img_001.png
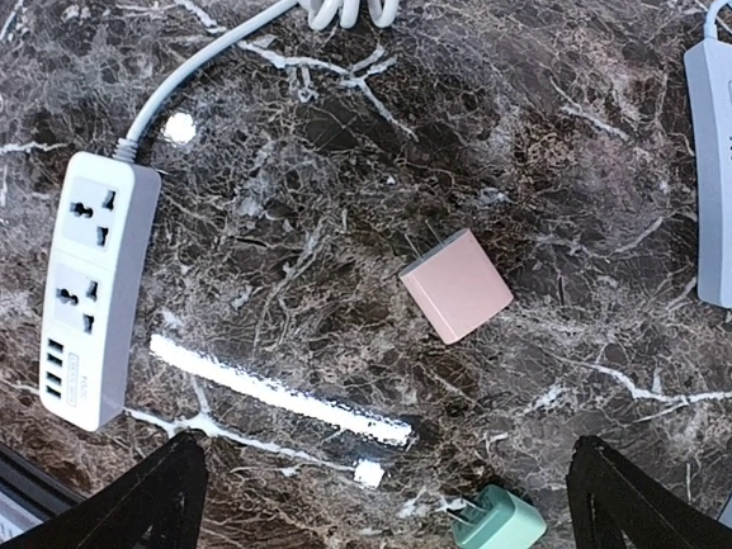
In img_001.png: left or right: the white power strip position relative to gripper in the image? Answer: left
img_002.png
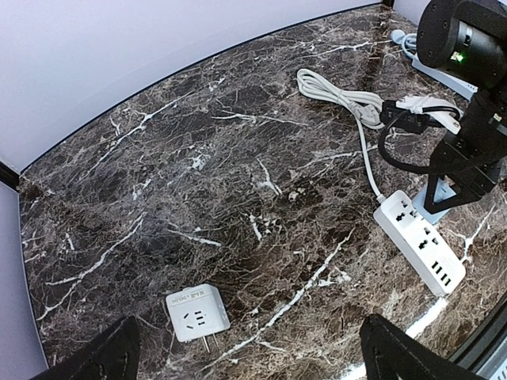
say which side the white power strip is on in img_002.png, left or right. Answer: right
